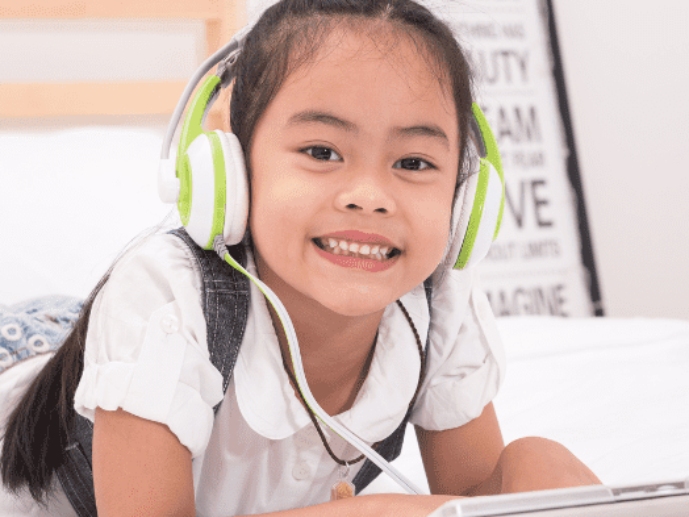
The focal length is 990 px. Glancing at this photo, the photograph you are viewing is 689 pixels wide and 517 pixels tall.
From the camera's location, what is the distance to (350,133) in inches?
29.3

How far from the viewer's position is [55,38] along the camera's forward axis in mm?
1991

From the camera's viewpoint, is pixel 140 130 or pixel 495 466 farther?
pixel 140 130

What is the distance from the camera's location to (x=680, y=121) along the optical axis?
8.60ft

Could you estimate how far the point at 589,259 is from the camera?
244cm

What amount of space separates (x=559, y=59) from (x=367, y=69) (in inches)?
70.7

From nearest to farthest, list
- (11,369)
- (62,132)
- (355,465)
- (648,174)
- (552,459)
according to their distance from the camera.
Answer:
(552,459)
(355,465)
(11,369)
(62,132)
(648,174)

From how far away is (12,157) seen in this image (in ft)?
5.05

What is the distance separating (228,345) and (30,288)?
70 cm

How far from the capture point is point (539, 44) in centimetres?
244

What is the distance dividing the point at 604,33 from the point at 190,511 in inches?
83.7

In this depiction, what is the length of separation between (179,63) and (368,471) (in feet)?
4.54

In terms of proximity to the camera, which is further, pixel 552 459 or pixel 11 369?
pixel 11 369

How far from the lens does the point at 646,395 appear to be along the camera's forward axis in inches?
49.9

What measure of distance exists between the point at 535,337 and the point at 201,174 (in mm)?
953

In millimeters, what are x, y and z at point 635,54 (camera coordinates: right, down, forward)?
(758, -530, 2579)

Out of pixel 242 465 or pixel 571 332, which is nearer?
pixel 242 465

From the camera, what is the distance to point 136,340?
2.38 feet

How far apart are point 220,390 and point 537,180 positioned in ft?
5.80

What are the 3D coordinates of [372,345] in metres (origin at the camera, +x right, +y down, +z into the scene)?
(0.03, 0.08, 0.88)

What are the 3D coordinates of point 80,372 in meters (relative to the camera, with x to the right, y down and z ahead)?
(-0.23, 0.10, 0.85)

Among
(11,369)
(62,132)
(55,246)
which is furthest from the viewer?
(62,132)

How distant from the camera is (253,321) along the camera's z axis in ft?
2.62
